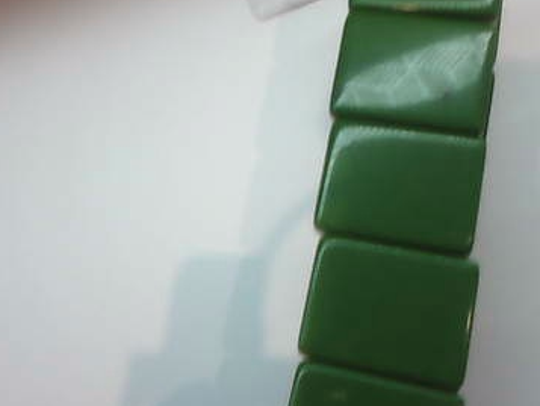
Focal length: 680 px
I'm wondering whether the green-topped tile seen at (387,308) is less wide than 1 inch. True or false?
false

distance camera the green-topped tile seen at (387,308)
(Unit: inches) Answer in a sentence.
The camera is separated from the green-topped tile seen at (387,308) by 7.0 inches.

